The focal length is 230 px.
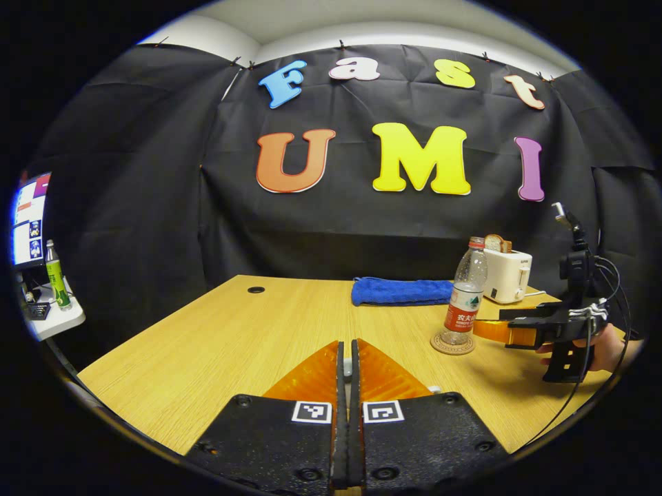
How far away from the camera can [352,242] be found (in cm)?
70.9

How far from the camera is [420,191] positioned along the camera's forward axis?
0.654 metres

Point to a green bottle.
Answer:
(56, 275)

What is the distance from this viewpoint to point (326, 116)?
0.719m

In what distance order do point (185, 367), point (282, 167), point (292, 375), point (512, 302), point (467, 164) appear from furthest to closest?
point (282, 167) → point (467, 164) → point (512, 302) → point (185, 367) → point (292, 375)

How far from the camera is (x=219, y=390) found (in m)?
0.204

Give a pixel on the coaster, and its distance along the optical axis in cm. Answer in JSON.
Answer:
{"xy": [452, 344], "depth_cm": 31.5}

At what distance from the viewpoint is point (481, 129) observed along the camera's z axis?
56.9 centimetres

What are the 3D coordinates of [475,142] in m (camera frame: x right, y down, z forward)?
(0.509, -0.441, 0.584)

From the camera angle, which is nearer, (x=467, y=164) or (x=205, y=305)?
(x=205, y=305)

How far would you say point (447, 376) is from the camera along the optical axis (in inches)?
9.32

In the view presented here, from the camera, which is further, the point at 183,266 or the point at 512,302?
the point at 183,266

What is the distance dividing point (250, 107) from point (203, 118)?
217mm

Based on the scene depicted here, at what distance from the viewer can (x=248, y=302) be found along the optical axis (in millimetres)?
527

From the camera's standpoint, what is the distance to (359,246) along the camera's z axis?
708mm

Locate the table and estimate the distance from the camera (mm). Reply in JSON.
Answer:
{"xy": [221, 331], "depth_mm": 368}

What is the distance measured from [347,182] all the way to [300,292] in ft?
1.401

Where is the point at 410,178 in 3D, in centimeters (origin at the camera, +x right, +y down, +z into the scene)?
(25.6, -26.0, 65.6)

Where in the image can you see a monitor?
(29, 221)

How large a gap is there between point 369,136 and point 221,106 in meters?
0.723

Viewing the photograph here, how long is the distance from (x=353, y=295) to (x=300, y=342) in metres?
0.247
